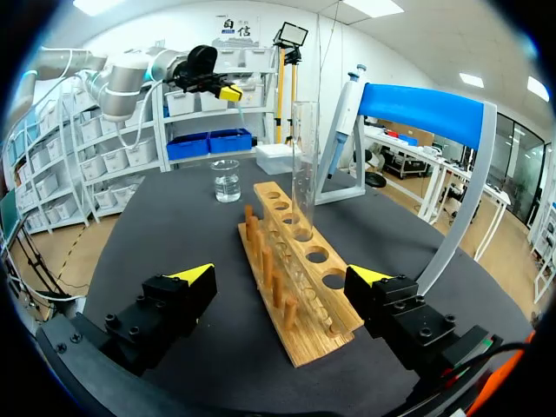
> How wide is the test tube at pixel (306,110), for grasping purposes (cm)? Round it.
The test tube at pixel (306,110): about 2 cm.
